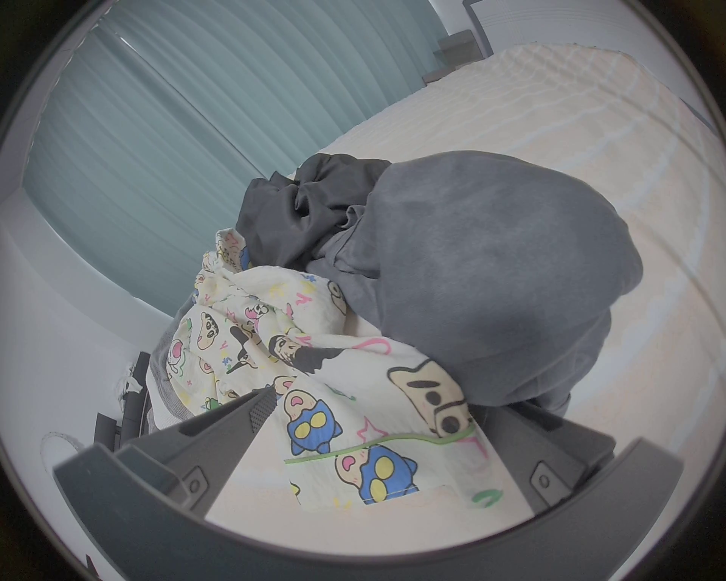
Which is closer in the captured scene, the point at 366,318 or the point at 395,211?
the point at 395,211

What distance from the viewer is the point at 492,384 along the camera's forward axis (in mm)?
58

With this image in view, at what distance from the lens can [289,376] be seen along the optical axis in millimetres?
155

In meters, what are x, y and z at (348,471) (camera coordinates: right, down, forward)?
(-0.009, 0.114, 0.096)

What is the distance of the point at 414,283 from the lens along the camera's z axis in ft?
0.254

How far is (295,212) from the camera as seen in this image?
17.8 cm

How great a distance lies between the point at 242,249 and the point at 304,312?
16.3 centimetres

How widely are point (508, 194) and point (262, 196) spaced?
264 millimetres

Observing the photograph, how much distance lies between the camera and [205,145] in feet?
2.662

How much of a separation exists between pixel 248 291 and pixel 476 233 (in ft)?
0.542

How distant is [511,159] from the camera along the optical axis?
0.236 ft

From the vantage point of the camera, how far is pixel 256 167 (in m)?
1.030

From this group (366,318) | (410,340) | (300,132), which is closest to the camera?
(410,340)

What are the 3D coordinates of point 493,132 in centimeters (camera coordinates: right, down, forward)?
(19.1, -23.0, 20.3)

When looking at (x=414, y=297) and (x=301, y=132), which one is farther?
(x=301, y=132)

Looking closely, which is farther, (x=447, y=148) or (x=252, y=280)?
(x=447, y=148)

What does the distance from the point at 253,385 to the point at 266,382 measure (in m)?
0.022

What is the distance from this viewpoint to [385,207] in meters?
0.093

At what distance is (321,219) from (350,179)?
6.4 cm

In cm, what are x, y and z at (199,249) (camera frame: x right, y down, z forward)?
(-130.0, -32.6, 126.6)

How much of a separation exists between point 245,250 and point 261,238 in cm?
5.7

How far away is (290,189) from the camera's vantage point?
19.7cm

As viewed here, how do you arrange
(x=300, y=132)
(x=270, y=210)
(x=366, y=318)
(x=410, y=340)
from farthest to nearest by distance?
(x=300, y=132) → (x=270, y=210) → (x=366, y=318) → (x=410, y=340)
